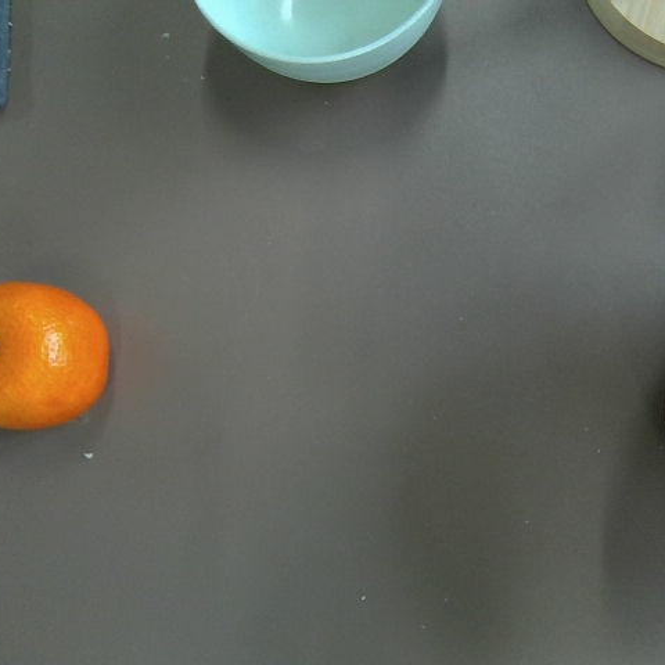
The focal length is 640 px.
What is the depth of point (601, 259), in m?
0.335
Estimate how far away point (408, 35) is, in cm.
31.0
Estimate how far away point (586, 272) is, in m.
0.334
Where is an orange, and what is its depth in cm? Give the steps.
Position in the image: (42, 335)
Edges: (44, 284), (44, 427)
Span in pixels = 427 - 284 = 143 px
Physical span ≈ 7.0 cm
Depth = focal length * physical span / span in pixels = 640 * 7.0 / 143 = 31.3 cm
